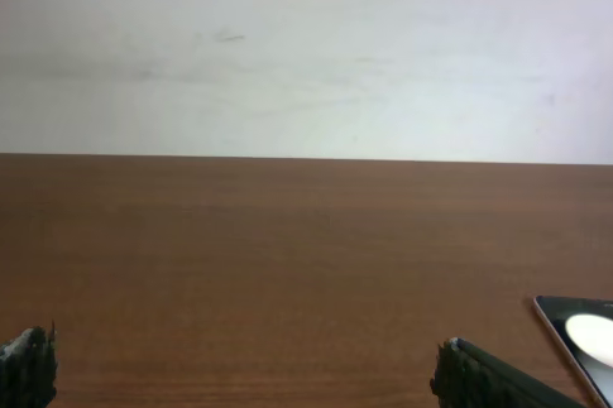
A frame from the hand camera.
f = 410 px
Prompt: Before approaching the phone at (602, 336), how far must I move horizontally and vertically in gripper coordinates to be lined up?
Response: right by 270 mm, then down by 152 mm

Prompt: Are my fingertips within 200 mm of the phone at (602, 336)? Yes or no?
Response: no

